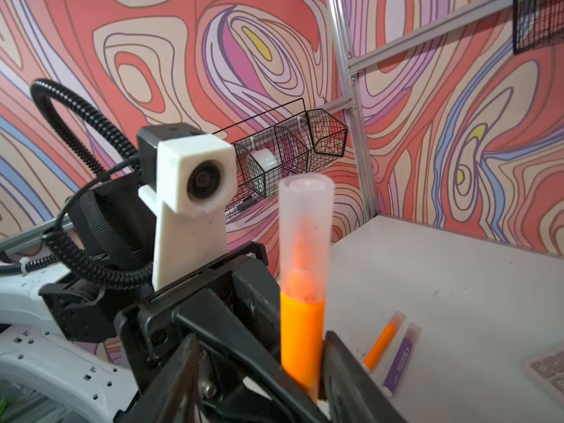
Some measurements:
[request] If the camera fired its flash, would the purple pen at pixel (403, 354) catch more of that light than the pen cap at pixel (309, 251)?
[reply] no
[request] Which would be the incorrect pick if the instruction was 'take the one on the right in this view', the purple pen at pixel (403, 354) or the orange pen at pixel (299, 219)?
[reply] the orange pen
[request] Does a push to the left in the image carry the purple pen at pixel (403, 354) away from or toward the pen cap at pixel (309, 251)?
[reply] toward
